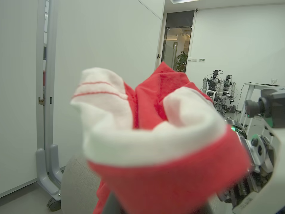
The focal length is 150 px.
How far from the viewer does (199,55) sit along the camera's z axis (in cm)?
392.8

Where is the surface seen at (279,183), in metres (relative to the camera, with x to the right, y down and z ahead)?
(0.103, 0.058, 0.099)

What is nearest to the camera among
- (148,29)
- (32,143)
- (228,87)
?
(32,143)

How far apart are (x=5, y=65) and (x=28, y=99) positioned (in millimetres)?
161

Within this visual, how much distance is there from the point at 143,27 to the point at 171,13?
3.880 meters

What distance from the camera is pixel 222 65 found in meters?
3.638

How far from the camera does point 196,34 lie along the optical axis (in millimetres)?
3914

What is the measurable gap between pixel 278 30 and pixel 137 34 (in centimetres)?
374.1

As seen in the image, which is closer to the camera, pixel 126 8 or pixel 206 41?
pixel 126 8

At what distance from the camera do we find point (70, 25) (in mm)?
737

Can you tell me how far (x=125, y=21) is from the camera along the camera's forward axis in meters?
1.028

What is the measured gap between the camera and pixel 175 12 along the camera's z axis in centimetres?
419.0

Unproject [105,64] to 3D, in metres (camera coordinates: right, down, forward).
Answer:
(-0.241, -0.282, 0.971)

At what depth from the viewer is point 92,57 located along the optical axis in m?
0.882

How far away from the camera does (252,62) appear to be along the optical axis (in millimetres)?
3268

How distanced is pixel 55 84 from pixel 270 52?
14.000 feet

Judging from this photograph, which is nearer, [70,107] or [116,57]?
[70,107]
